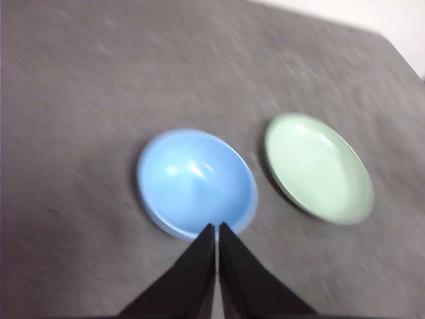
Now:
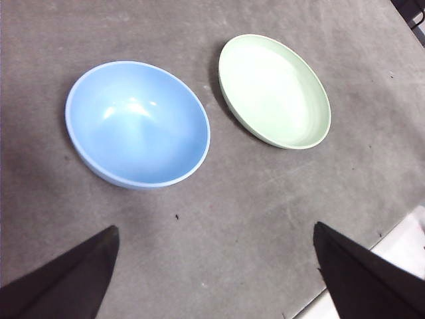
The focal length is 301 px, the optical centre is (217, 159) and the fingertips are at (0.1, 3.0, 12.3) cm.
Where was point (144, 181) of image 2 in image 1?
[192, 232]
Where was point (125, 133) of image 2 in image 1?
[183, 190]
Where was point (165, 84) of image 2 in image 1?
[221, 151]
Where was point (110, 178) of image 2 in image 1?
[166, 226]
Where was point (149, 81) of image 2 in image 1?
[208, 149]
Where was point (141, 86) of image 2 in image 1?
[201, 152]
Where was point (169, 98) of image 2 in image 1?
[223, 164]
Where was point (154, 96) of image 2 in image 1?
[210, 161]
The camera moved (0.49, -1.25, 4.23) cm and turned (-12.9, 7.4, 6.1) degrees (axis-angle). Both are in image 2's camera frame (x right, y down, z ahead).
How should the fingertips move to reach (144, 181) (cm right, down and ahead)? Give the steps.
In image 1: (192, 232)
Lens distortion: small
With the camera's turn undone = (192, 232) rotated by (12.9, -7.4, -6.1) degrees = (158, 168)
Disparity in x = 158 - 144 = 14 px
Pixels from centre = 158 - 217 = -59 px
Depth = (focal length · move right - pixels from centre · move ahead) / disparity = (301 · 0.49 - (-59) · 4.23) / 14 = (147.49 - (-249.57)) / 14 = 397.06 / 14 = 28.4 cm
Right of the camera = (x - centre x) · depth / focal length = (144 - 217) · 28.4 / 301 = -6.9 cm
Down from the camera = (y - centre y) · depth / focal length = (181 - 159) · 28.4 / 301 = 2.1 cm
From the fingertips = (right, down, depth) - fingertips = (-6.9, 2.1, 28.4) - (0.1, 3.0, 12.3) = (-7.0, -0.9, 16.1) cm
Is that point where the fingertips would close? no
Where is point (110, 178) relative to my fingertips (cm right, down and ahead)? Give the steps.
In image 1: (166, 226)
Lens distortion: small
With the camera's turn undone = (166, 226) rotated by (12.9, -7.4, -6.1) degrees = (131, 165)
Disparity in x = 131 - 110 = 21 px
Pixels from centre = 131 - 217 = -86 px
Depth = (focal length · move right - pixels from centre · move ahead) / disparity = (301 · 0.49 - (-86) · 4.23) / 21 = (147.49 - (-363.78)) / 21 = 511.27 / 21 = 24.3 cm
Right of the camera = (x - centre x) · depth / focal length = (110 - 217) · 24.3 / 301 = -8.6 cm
Down from the camera = (y - centre y) · depth / focal length = (178 - 159) · 24.3 / 301 = 1.5 cm
From the fingertips = (right, down, depth) - fingertips = (-8.6, 1.5, 24.3) - (0.1, 3.0, 12.3) = (-8.7, -1.5, 12.0) cm
Is that point where the fingertips would close? no
